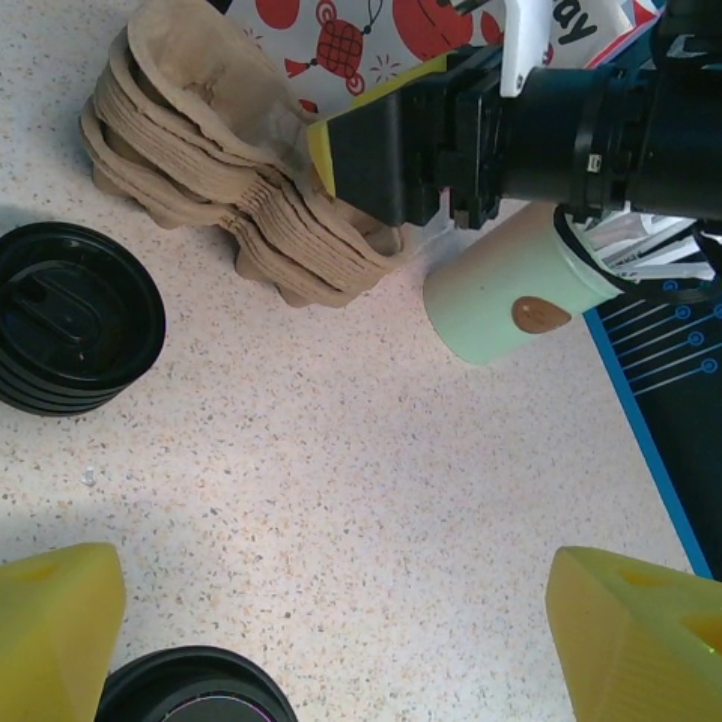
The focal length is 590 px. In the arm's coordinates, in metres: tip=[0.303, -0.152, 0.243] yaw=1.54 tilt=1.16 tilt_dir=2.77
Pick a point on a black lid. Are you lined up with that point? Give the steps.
Black lid: pixel (60, 324)
Spot straight below the gripper: (8, 671)
Offset right in the image ~ -0.028 m, ignoring height (the point only appears right of the landing spot because of the viewpoint)
Offset up in the image ~ 0.147 m
Image right, in the arm's axes = (cos(yaw), sin(yaw)) = (cos(1.54), sin(1.54)) = (0.031, 1.000)
Image up, in the arm's axes = (-sin(yaw), cos(yaw)) = (-1.000, 0.031)
Move = offset right * image right + offset up * image up = -0.028 * (0.031, 1.000) + 0.147 * (-1.000, 0.031) = (-0.148, -0.023) m
New position = tip + move = (0.303, -0.152) + (-0.148, -0.023) = (0.155, -0.175) m
Distance to move = sqrt((-0.148)**2 + (-0.023)**2) = 0.150 m
Lined up (within 0.02 m)? 0.150 >= 0.02, so no
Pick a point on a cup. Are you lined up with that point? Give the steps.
Cup: pixel (518, 285)
Spot straight below the gripper: (8, 671)
Offset right in the image ~ 0.288 m
Offset up in the image ~ 0.296 m
Image right, in the arm's axes = (cos(yaw), sin(yaw)) = (cos(1.54), sin(1.54)) = (0.031, 1.000)
Image up, in the arm's axes = (-sin(yaw), cos(yaw)) = (-1.000, 0.031)
Move = offset right * image right + offset up * image up = 0.288 * (0.031, 1.000) + 0.296 * (-1.000, 0.031) = (-0.287, 0.297) m
New position = tip + move = (0.303, -0.152) + (-0.287, 0.297) = (0.016, 0.145) m
Distance to move = sqrt((-0.287)**2 + 0.297**2) = 0.413 m
Lined up (within 0.02 m)? 0.413 >= 0.02, so no
